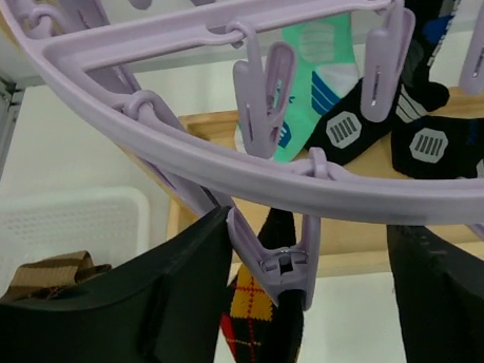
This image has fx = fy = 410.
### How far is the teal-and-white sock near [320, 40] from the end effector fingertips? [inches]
Approx. 13.7 inches

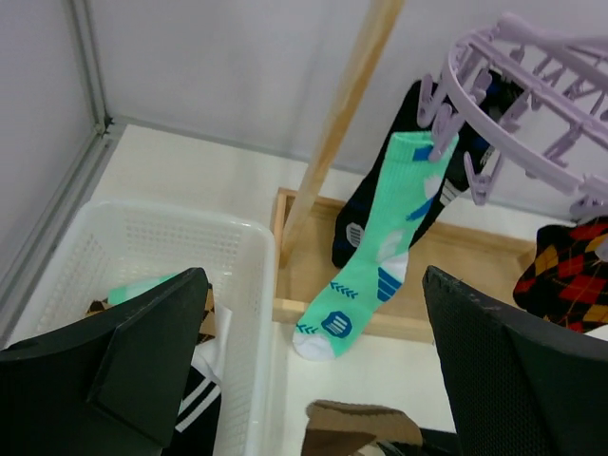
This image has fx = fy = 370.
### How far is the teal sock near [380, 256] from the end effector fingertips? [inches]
Approx. 14.2 inches

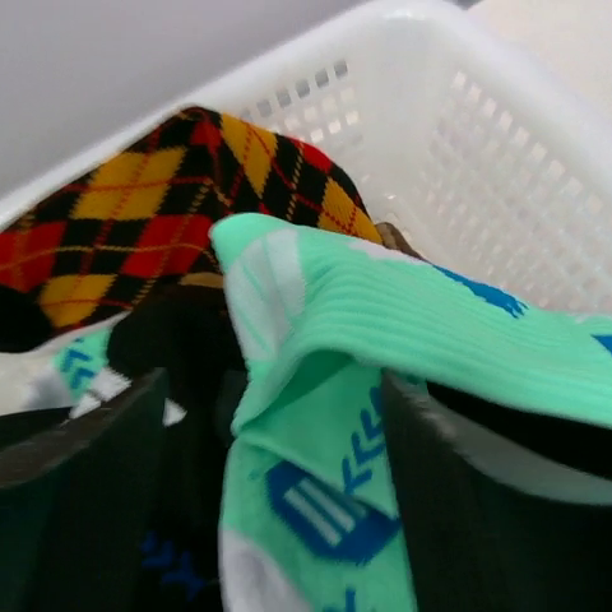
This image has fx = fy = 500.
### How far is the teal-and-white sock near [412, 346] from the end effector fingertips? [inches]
Approx. 1.7 inches

